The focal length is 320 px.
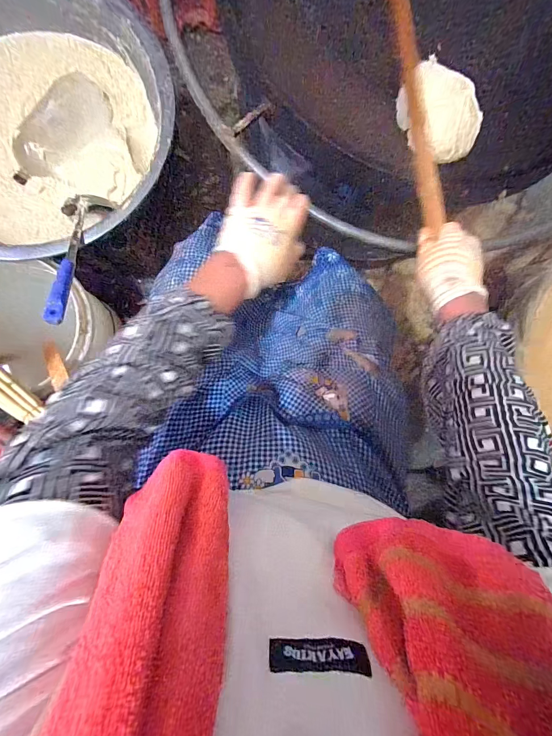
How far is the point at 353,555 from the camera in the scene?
206 millimetres

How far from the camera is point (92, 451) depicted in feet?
0.778

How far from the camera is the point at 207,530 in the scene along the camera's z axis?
0.182m

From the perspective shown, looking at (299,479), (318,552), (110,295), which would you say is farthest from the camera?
(110,295)

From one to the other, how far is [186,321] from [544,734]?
0.326 meters

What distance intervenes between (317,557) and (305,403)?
0.239m

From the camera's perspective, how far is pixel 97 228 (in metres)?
0.556

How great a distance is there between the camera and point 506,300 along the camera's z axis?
59.9 centimetres

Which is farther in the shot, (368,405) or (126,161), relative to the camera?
(126,161)

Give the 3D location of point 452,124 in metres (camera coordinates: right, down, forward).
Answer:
(0.229, -0.316, 0.411)

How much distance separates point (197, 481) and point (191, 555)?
47mm

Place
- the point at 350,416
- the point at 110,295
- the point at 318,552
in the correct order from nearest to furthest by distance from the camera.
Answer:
the point at 318,552
the point at 350,416
the point at 110,295

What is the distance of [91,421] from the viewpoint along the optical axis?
23.6 centimetres

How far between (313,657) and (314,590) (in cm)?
3.5

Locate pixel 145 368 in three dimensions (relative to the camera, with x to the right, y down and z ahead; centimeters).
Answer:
(-11.2, 0.0, 27.3)

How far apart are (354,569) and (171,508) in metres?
0.119

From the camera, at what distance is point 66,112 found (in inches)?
24.60

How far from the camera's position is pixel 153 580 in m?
0.144

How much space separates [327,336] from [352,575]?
1.147ft

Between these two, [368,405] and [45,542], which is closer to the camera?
[45,542]

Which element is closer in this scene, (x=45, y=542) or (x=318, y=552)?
(x=45, y=542)

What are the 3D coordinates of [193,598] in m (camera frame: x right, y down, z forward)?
(-0.039, 0.109, 0.150)

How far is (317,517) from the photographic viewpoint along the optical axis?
0.249 meters
